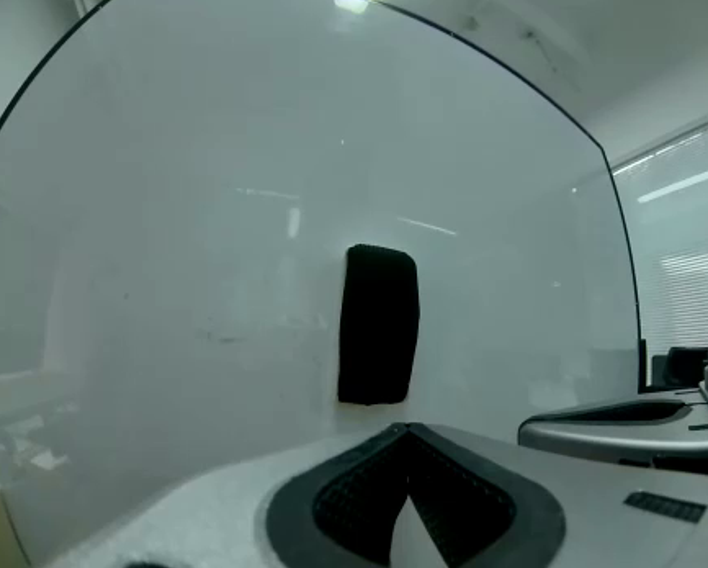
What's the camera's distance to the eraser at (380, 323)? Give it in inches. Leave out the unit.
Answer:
7.0
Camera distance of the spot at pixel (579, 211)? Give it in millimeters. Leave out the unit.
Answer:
316
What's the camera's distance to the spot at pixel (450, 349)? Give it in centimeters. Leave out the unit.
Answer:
19.9
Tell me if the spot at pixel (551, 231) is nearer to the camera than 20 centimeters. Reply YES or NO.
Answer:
NO
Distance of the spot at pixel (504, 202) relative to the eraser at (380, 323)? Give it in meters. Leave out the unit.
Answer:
0.221
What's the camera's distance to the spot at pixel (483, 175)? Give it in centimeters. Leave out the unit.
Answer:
25.4
